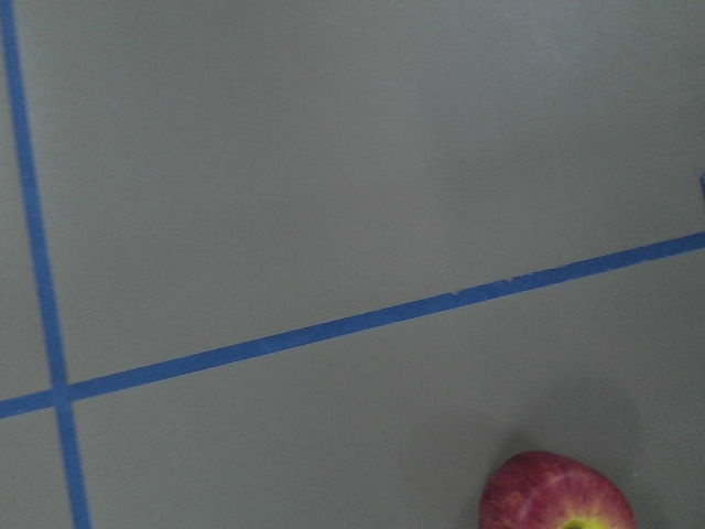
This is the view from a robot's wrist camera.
Query: Checking: how far is the spot at pixel (325,159) from the spot at pixel (238,168)?
[A] 23.9 cm
[B] 5.3 cm
[C] 8.8 cm
[D] 14.5 cm
Result: B
Query: Give me the depth of the spot at pixel (424,216).
[A] 14.5 cm
[B] 6.8 cm
[C] 66.6 cm
[D] 31.1 cm
Result: D
Query: Tell me the distance from the viewpoint to the spot at pixel (325,159).
[A] 107.1 cm
[B] 31.3 cm
[C] 57.9 cm
[D] 17.0 cm
Result: B
Query: Please tell me the depth of the spot at pixel (154,185) as seen from the camera.
[A] 97.3 cm
[B] 31.1 cm
[C] 55.0 cm
Result: B
